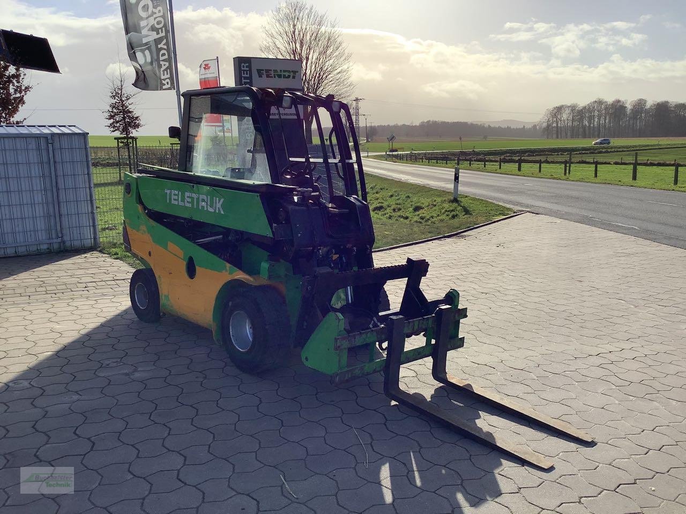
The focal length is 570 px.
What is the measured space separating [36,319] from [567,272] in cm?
796

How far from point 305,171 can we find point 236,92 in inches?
40.2

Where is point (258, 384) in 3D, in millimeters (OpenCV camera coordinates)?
(-776, 1162, 5195)

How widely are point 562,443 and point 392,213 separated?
43.5 feet

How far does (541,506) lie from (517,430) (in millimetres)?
982

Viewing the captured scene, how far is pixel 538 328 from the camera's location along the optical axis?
6.79 m

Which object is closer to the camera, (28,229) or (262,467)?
(262,467)

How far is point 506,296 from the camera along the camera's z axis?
26.8 ft

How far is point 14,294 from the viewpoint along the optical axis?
26.7ft

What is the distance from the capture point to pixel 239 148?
5500 millimetres

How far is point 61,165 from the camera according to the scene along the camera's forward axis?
10.9 metres

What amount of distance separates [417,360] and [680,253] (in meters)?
8.01

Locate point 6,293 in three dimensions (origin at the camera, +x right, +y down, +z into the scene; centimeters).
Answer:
(-483, 53, 818)

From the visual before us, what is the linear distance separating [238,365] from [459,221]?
10.3 metres

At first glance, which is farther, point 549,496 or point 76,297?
point 76,297

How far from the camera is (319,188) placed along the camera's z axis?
543 cm

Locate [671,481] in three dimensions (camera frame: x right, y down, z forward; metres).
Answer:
(2.15, 1.47, 3.73)

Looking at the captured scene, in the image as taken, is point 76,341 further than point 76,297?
No

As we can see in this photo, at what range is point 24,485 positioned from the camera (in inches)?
142

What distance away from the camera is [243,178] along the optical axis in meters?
5.43

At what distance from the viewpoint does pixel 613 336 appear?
650cm

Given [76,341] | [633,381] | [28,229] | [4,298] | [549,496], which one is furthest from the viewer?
[28,229]

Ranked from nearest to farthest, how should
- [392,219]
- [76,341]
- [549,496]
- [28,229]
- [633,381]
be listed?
[549,496] → [633,381] → [76,341] → [28,229] → [392,219]
